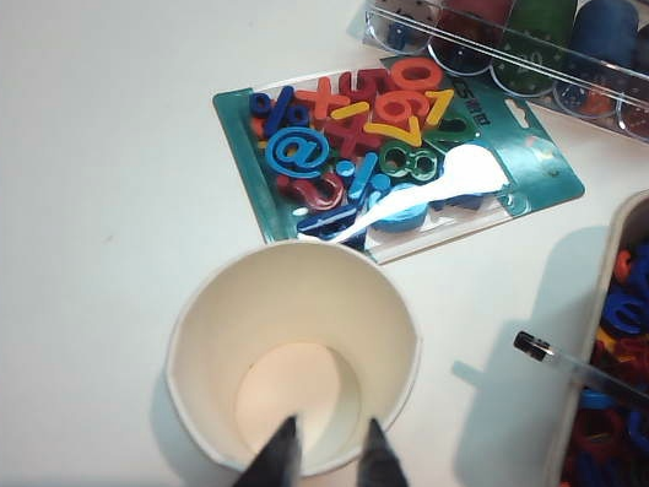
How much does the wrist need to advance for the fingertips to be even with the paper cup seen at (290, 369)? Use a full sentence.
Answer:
Counting only the direction the gripper points, the paper cup seen at (290, 369) is ahead of the jaw tips by 11.6 centimeters.
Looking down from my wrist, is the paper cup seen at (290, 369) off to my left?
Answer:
yes
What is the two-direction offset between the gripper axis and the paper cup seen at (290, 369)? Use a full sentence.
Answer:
The in-plane displacement from the gripper axis to the paper cup seen at (290, 369) amounts to 3.4 centimeters left and 9.8 centimeters down.
